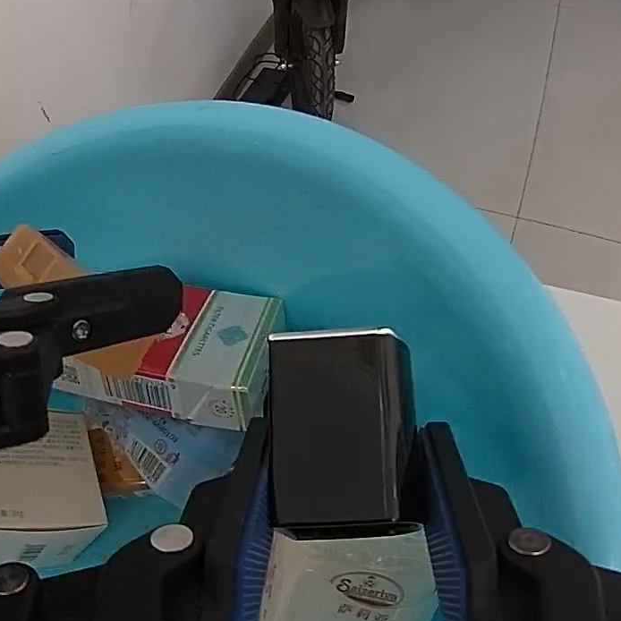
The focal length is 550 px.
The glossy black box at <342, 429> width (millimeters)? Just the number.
29

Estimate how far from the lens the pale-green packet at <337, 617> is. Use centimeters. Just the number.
15.6

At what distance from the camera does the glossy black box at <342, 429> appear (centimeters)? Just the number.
10.4

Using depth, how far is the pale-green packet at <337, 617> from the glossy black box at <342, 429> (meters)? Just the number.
0.094

